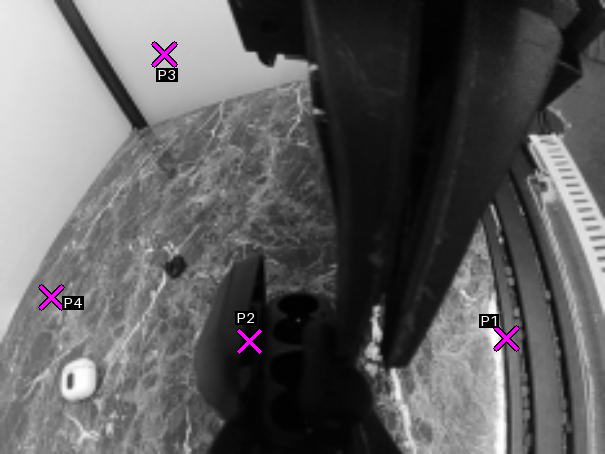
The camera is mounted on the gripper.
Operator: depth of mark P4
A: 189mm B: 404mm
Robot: B
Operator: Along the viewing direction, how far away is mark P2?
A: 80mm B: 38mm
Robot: A
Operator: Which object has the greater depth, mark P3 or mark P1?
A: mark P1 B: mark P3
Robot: B
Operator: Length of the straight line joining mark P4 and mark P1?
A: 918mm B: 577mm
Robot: B
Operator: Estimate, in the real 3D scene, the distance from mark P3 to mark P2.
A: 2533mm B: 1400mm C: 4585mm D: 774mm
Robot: D
